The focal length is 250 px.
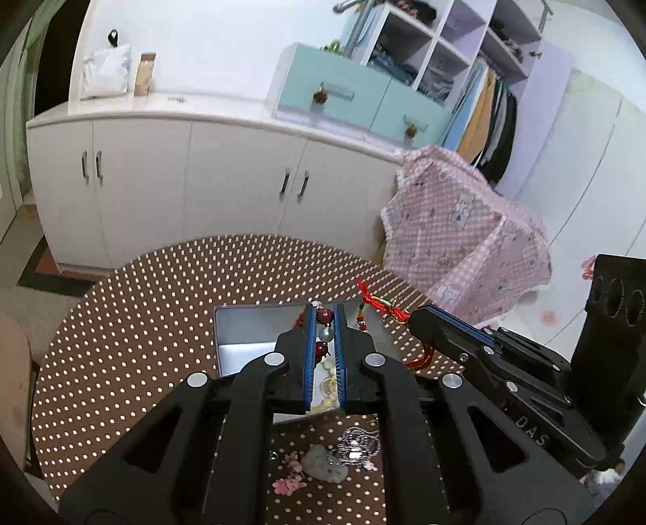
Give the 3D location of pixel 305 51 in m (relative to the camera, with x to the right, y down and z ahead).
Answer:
(-0.061, -0.645, 0.624)

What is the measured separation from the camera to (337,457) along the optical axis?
15.8cm

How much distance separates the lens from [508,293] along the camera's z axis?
2.932ft

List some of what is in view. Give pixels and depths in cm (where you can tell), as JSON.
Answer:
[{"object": "dark red bead bracelet", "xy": [323, 315]}, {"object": "red braided cord", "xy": [376, 303]}, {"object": "pale jade pendant", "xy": [323, 469]}, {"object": "open grey rectangular metal box", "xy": [242, 351]}, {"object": "brown dotted round table", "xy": [141, 315], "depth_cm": 19.6}]

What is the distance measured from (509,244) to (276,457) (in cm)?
88.5

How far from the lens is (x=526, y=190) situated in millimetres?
1026

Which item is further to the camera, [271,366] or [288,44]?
[288,44]

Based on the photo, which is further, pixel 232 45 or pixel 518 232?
pixel 232 45

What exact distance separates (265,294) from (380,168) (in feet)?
2.53

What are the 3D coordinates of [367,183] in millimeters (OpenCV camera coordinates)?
(166, -258, 932)

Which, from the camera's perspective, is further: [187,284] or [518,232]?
[518,232]

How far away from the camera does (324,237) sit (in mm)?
1041

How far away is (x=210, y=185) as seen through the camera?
0.75 meters

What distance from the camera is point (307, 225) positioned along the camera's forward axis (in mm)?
980

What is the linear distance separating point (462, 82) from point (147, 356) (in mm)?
1331

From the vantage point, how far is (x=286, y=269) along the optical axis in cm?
32.5

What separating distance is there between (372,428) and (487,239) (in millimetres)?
654

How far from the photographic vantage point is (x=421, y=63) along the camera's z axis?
745mm
